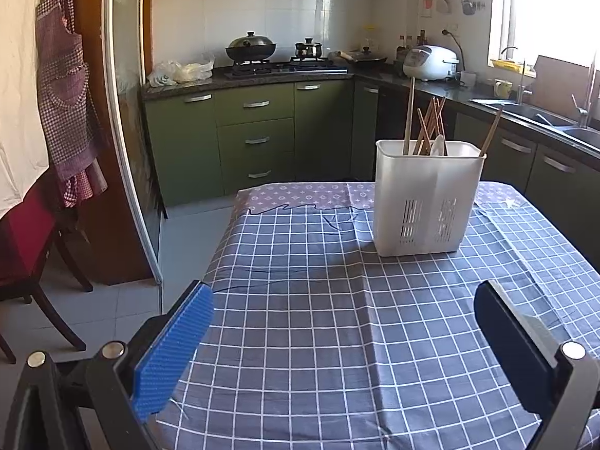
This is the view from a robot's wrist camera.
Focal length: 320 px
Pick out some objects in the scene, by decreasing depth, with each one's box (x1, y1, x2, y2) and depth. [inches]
1. small cooking pot: [295, 38, 322, 60]; 75.6 in
2. small cooking pot: [226, 31, 276, 63]; 66.2 in
3. white rice cooker: [402, 45, 459, 81]; 64.1 in
4. white plastic bag: [147, 54, 215, 87]; 61.9 in
5. white plastic container: [373, 140, 485, 256]; 16.1 in

